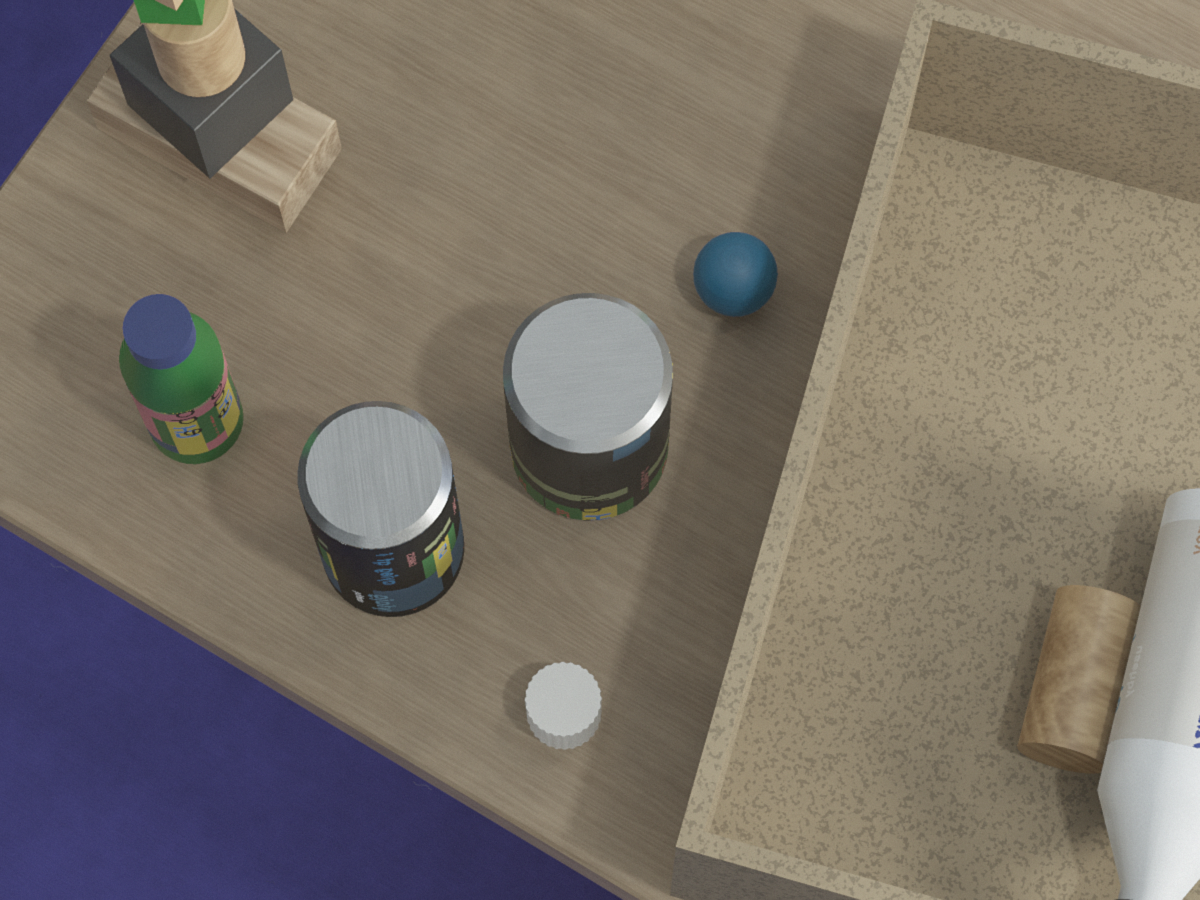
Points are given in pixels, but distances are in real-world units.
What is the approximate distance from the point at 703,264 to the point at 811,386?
0.437ft

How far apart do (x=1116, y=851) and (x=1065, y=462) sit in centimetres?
19.6

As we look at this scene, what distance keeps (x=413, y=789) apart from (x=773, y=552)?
36.26 inches

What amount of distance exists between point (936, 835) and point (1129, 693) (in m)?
0.110

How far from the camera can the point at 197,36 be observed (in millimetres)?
1299

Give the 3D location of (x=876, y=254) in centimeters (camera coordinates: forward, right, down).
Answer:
(142.1, 13.2, -9.3)

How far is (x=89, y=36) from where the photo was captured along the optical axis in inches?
91.09

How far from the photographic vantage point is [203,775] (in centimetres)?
213.3

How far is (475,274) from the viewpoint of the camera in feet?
4.665

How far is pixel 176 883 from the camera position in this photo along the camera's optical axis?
83.01 inches

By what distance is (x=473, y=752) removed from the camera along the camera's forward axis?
1350 mm

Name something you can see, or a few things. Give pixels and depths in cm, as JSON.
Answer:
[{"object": "can", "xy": [588, 405], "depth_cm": 128.5}, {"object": "cap", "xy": [563, 705], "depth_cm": 132.8}]

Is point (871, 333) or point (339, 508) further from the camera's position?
point (871, 333)

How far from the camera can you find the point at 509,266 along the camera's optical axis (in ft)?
4.669

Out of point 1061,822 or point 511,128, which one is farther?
point 511,128

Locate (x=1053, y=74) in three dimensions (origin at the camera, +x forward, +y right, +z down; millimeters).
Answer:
(1346, 205, -170)

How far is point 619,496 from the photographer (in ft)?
4.436
